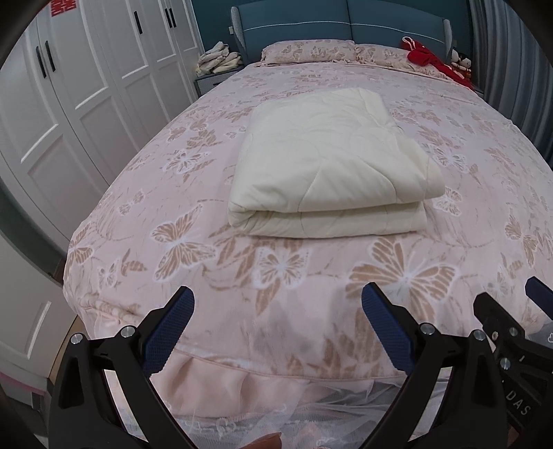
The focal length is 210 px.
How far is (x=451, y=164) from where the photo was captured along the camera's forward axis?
1.068 ft

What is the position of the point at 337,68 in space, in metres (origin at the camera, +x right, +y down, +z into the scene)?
(0.347, -0.877, 0.929)

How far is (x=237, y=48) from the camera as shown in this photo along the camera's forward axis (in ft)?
4.620

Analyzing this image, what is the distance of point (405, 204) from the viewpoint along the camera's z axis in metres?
0.224

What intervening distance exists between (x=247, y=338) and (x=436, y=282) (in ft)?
0.753

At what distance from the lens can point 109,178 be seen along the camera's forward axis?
0.907 m

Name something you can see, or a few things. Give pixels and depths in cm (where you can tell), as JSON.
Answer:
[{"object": "cream quilted blanket", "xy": [328, 165], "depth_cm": 20.1}, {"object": "pink butterfly-print bedspread", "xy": [283, 266], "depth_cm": 24.7}, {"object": "bed", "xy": [114, 213], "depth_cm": 36.4}, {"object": "teal headboard", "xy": [338, 27]}]

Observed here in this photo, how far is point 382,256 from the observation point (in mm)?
233

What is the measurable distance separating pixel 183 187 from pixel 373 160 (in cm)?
33.5

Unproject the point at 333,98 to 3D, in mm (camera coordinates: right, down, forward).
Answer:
(92, -201, 288)

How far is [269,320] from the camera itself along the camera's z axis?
209 mm

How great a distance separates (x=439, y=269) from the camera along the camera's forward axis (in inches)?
8.11

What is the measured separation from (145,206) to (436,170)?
0.468 m

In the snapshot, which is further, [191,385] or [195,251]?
[195,251]

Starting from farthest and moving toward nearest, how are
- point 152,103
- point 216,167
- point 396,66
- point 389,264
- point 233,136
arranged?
point 152,103, point 396,66, point 233,136, point 216,167, point 389,264

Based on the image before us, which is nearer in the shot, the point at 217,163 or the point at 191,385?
the point at 191,385

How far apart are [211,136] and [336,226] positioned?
0.426 metres

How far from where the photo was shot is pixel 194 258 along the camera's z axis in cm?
26.9
